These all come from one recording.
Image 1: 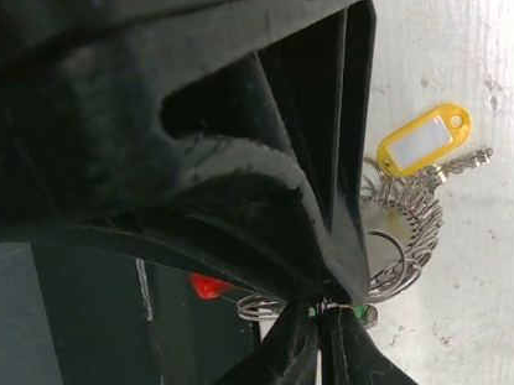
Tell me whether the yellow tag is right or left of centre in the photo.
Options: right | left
right
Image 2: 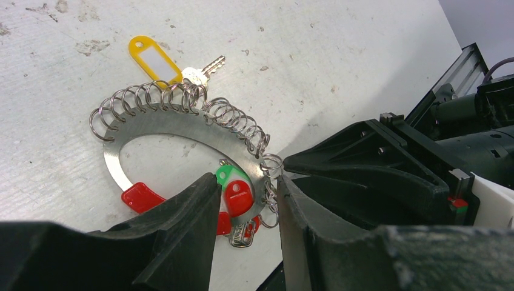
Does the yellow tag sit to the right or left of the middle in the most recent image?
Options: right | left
left
